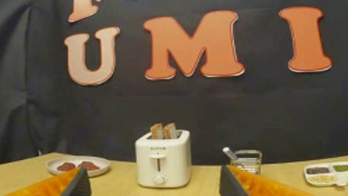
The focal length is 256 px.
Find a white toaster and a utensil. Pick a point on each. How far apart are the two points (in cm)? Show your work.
White toaster: pixel (163, 158), depth ≈ 61.0 cm
Utensil: pixel (238, 158), depth ≈ 65.2 cm
Difference in the image plane ≈ 21.4 cm
Depth difference = 65.2 - 61.0 = 4.2 cm
Straight-line distance = sqrt(difference in the image plane^2 + depth difference^2) = sqrt(21.4^2 + 4.2^2) = 21.8 cm
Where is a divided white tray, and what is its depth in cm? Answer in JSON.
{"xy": [335, 172], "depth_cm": 51.1}
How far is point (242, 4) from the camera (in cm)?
87.0
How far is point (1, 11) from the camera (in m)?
1.10
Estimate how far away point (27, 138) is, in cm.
111.2
